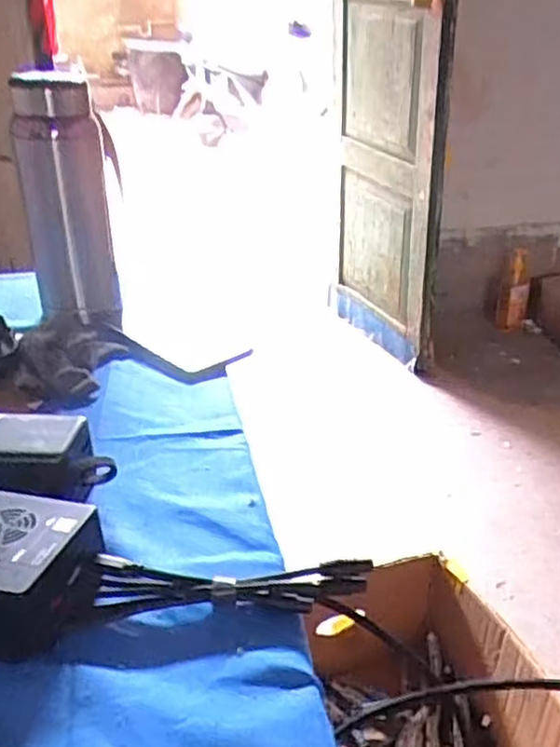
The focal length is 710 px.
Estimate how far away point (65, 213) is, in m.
0.666
